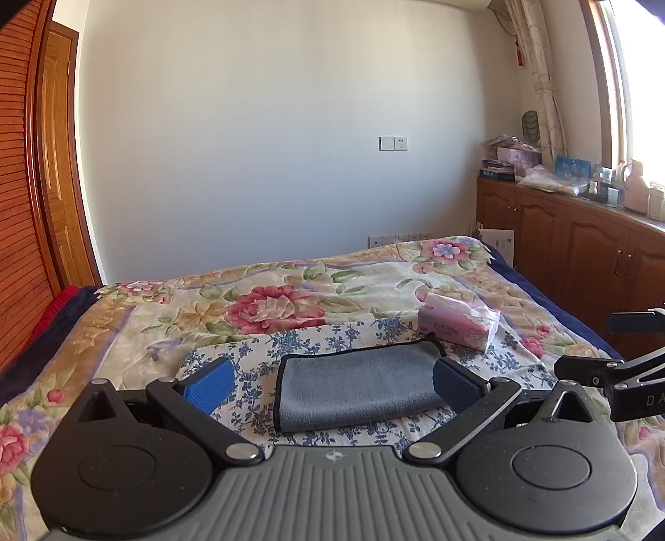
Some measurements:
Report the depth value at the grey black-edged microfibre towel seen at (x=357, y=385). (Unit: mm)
The depth is 480 millimetres.
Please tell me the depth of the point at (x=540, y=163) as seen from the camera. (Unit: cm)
That's 141.0 centimetres.
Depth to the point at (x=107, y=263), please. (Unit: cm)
Close to 158.6 centimetres.
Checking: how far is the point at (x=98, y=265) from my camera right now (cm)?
Roughly 153.0 centimetres from the viewpoint.
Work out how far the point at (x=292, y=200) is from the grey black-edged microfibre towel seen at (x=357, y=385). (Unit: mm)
Roughly 1373 millimetres.
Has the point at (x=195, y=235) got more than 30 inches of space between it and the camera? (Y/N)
Y
